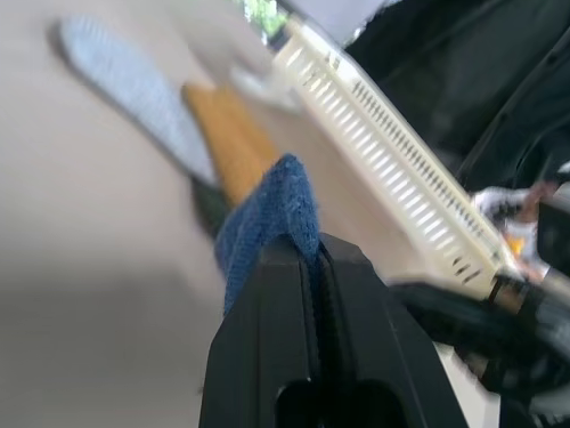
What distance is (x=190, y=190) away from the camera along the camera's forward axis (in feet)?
0.944

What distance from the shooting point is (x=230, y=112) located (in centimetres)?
38.3

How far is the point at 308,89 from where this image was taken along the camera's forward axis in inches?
17.53

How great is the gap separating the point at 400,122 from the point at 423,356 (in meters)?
0.645

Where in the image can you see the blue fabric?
[279,208]

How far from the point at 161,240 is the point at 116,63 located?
14.5cm

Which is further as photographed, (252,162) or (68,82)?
(252,162)

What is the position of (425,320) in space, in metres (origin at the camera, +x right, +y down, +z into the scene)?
(0.067, 0.051, 0.219)

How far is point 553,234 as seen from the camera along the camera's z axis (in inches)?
8.63

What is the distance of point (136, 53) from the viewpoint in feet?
1.084

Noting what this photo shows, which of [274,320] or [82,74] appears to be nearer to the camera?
[274,320]

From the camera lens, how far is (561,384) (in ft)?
0.740

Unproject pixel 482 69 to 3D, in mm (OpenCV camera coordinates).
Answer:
(380, -280, 880)

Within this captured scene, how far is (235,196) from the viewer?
0.954ft

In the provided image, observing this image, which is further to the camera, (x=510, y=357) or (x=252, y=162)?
(x=252, y=162)

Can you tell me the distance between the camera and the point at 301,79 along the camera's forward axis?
0.448 metres

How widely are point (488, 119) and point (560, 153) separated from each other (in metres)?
0.168

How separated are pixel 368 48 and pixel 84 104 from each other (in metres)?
0.825
